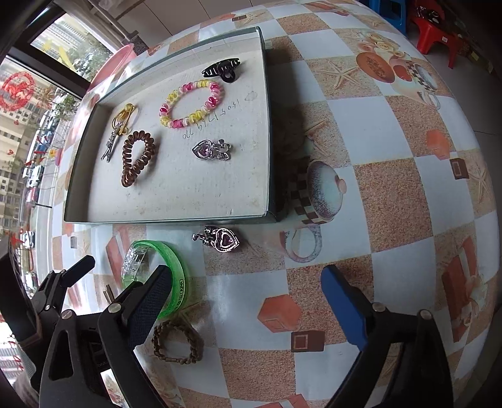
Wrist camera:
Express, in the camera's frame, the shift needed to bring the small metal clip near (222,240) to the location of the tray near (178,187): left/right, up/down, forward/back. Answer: left by 4.2 centimeters / up by 4.3 centimeters / forward by 2.0 centimeters
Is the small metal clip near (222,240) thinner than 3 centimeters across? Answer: yep
